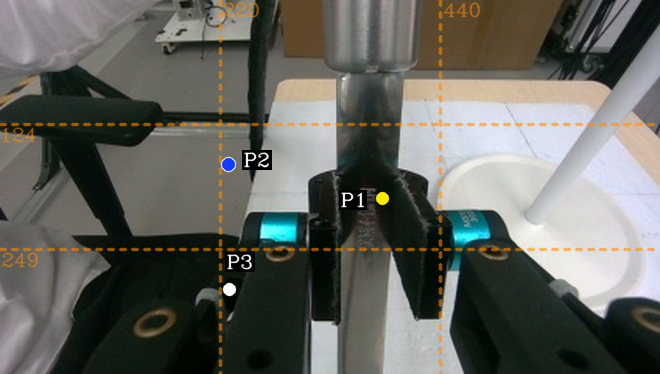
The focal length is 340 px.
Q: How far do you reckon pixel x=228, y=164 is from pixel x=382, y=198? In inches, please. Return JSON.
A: {"estimate_in": 53.5}
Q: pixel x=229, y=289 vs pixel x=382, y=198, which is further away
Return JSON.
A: {"estimate": "pixel x=382, y=198"}
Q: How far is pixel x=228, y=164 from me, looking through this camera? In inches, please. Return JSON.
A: {"estimate_in": 54.7}
